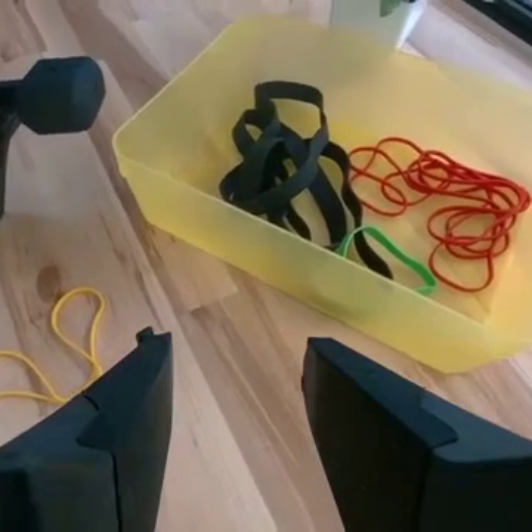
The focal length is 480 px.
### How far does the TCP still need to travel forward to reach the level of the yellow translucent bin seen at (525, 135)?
26 cm

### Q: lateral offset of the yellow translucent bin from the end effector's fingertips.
22 cm to the right

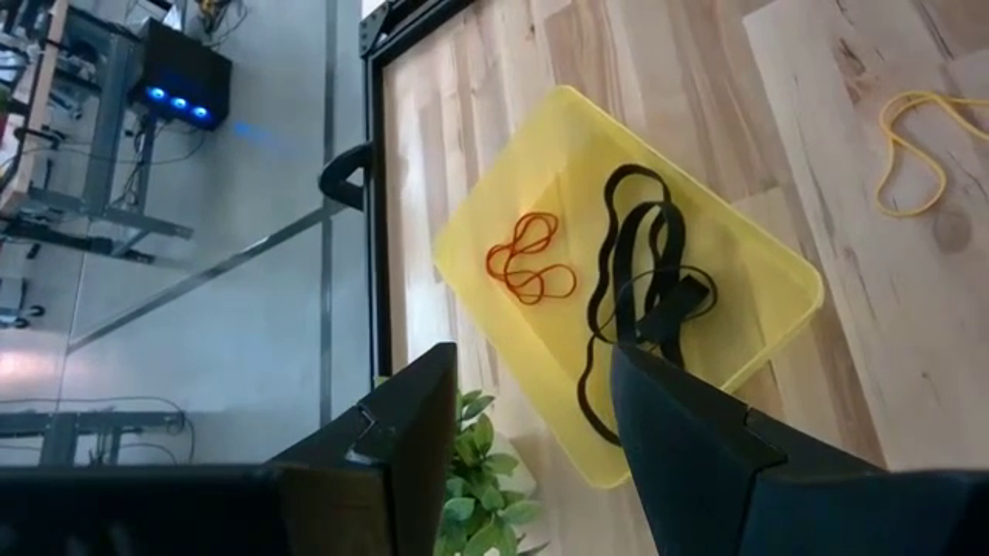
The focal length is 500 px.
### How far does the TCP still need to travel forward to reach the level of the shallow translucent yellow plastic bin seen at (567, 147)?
36 cm

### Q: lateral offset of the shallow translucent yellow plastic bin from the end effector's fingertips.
5 cm to the right

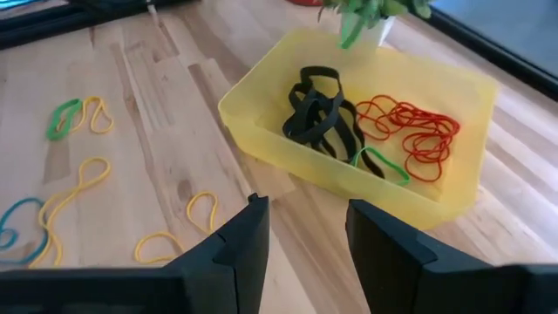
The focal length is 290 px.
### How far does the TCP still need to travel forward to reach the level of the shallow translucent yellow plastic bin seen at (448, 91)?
27 cm

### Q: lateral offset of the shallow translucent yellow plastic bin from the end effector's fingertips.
20 cm to the right

